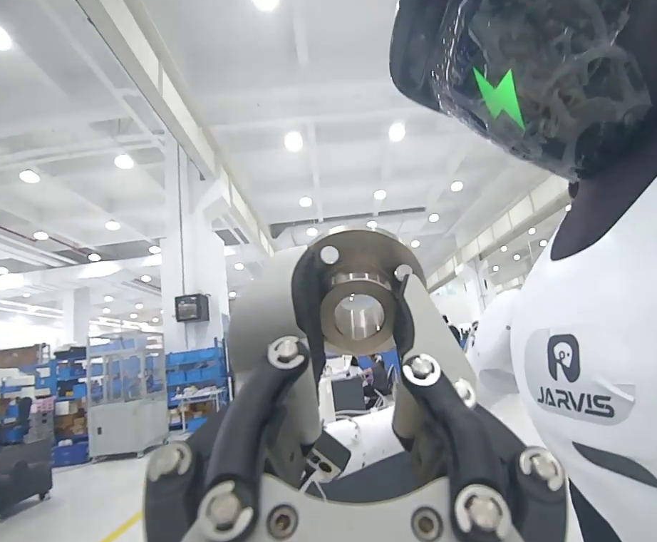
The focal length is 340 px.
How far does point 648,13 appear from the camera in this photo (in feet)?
0.65

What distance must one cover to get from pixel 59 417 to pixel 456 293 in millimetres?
7937

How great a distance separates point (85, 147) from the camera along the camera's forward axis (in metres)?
5.40

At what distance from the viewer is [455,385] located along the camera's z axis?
8.5cm

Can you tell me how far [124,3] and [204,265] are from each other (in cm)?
381.0

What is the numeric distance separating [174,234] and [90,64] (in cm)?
265.9

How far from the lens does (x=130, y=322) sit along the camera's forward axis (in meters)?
7.50

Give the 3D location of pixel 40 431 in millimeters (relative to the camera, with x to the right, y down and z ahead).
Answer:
(-3947, 2175, 4605)

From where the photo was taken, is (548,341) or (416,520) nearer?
(416,520)

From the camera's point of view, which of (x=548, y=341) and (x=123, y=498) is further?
(x=123, y=498)

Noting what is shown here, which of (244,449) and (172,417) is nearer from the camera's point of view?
(244,449)

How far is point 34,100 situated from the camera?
4786 mm

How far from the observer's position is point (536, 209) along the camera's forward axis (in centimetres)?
698.6

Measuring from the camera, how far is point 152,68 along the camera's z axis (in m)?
4.38

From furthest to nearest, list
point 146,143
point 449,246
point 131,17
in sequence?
point 449,246 → point 146,143 → point 131,17

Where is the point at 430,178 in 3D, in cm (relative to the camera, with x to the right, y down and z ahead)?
(215.5, -195.9, 716.1)

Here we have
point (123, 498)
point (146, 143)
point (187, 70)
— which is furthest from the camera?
point (146, 143)

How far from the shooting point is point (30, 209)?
6.45m

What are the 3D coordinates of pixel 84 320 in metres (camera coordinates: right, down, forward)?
(-5.149, 1.043, 7.347)

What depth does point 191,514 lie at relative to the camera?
0.219ft

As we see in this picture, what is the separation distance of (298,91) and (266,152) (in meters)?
1.38

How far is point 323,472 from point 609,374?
1.103ft

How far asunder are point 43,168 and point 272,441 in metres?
7.56
